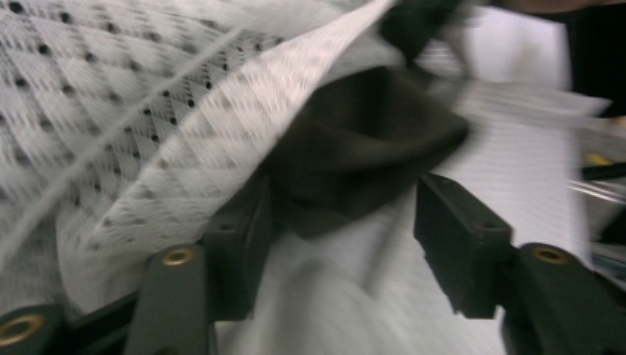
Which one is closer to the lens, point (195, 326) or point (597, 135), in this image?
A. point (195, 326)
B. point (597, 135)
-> A
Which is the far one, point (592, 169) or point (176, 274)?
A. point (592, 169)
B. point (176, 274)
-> A
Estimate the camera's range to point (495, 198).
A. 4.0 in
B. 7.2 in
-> B
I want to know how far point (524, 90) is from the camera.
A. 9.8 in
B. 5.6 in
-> A
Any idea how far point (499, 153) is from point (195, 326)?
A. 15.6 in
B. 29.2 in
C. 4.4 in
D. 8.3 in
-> D
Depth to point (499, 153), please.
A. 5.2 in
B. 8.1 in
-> B
